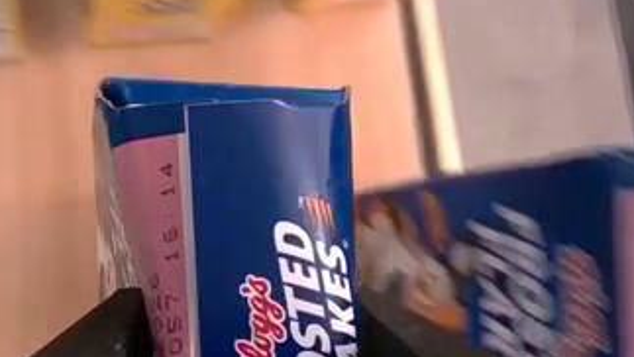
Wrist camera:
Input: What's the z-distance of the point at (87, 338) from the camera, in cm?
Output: approximately 7.9 centimetres
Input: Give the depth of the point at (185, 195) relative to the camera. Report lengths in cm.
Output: approximately 8.5 centimetres
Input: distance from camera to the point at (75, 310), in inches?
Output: approximately 7.7 inches
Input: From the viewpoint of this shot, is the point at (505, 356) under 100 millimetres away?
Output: no
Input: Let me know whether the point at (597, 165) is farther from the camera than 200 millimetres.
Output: no
